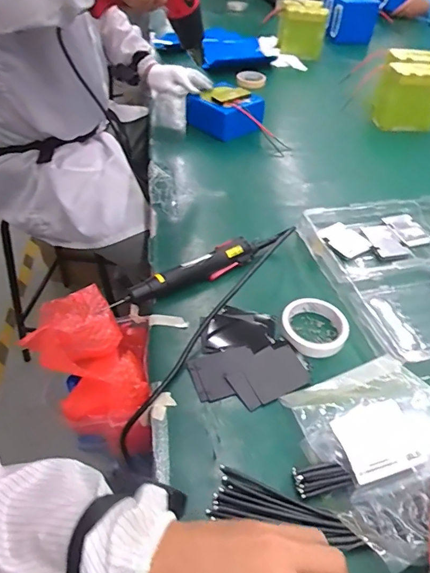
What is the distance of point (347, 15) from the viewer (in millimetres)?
1504

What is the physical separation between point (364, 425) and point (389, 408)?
0.04m

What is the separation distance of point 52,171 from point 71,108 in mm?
147

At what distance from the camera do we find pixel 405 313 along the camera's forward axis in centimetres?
64.5

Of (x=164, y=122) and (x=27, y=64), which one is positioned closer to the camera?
(x=27, y=64)

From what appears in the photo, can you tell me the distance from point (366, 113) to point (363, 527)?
3.229 ft

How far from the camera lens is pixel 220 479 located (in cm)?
45.0

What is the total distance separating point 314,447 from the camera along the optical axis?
46.7cm

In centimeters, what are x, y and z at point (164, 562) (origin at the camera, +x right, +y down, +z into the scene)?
(-3.4, 18.6, 28.2)

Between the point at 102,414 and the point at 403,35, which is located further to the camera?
the point at 403,35

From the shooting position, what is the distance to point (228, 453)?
0.47 metres

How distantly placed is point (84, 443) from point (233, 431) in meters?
0.21

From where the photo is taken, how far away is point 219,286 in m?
0.69

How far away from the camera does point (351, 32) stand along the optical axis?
152.7cm

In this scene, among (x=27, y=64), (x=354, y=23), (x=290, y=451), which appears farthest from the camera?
(x=354, y=23)

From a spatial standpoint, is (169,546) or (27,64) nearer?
(169,546)

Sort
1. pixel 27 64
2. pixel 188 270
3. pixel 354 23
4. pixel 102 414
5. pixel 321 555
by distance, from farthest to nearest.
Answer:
pixel 354 23, pixel 27 64, pixel 188 270, pixel 102 414, pixel 321 555

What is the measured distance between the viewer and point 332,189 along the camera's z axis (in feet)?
3.01

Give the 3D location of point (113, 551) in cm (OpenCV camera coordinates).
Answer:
(-6.8, 17.7, 28.0)

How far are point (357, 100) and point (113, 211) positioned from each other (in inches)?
26.95

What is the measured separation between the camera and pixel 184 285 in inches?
25.44

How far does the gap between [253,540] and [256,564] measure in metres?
0.01

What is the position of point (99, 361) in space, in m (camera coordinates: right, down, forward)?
(-0.163, 0.106, 0.591)
